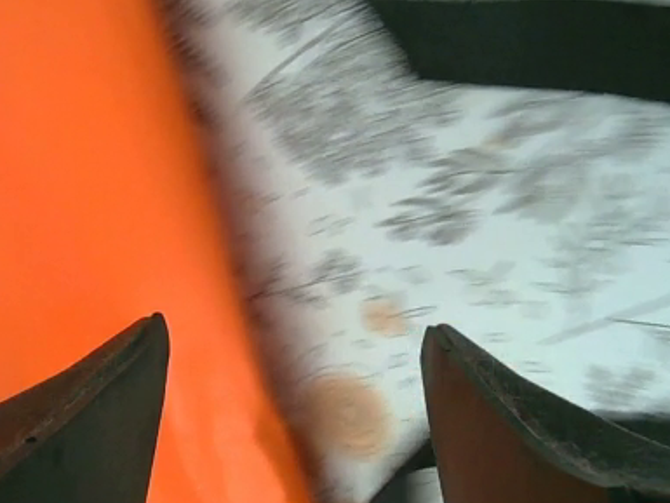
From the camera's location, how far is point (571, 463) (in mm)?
75

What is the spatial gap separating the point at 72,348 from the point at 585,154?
22.9 centimetres

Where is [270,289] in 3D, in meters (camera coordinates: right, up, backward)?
(-0.026, -0.015, -0.276)

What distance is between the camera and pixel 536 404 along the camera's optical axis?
9.8cm

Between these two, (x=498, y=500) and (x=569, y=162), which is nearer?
(x=498, y=500)

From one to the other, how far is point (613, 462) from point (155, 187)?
0.644ft

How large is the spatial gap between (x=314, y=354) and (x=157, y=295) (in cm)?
6.6

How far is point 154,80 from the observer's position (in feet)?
0.75

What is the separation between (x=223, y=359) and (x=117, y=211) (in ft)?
0.23

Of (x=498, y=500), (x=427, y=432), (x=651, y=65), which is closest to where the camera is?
(x=498, y=500)

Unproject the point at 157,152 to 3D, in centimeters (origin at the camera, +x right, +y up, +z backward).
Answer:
(-6.2, 3.5, -23.7)

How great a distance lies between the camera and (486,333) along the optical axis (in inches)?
9.12

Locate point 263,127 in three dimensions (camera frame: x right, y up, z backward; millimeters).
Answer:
(-26, 45, -248)

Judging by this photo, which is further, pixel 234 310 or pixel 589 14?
pixel 234 310

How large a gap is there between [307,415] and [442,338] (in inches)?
6.62

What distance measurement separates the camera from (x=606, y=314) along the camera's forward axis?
0.682 ft

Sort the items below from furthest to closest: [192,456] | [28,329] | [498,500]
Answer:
[28,329] > [192,456] > [498,500]

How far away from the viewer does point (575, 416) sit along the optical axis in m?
0.09

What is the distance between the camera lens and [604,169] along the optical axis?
193 millimetres

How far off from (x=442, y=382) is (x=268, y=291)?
154mm

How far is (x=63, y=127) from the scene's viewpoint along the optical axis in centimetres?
25.1

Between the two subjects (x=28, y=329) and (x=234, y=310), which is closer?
(x=234, y=310)

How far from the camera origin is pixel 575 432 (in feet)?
0.29
